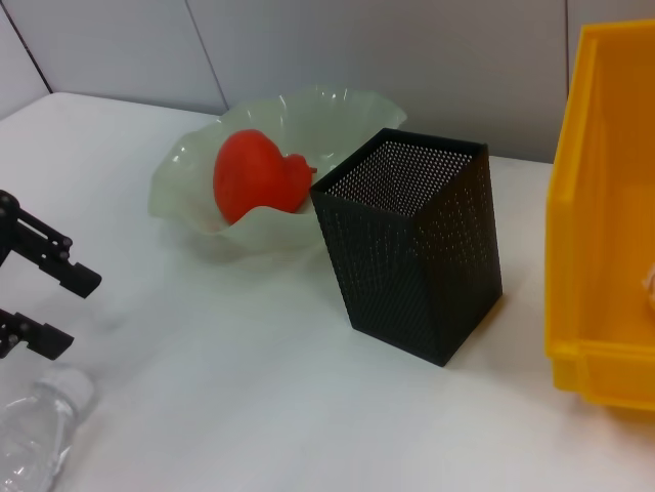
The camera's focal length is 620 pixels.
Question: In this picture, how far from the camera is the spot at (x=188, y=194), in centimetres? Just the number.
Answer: 54

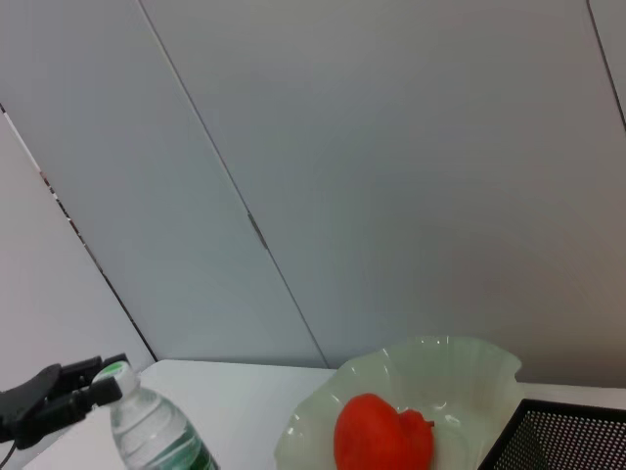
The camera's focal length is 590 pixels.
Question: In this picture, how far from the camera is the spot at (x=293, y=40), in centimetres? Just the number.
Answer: 53

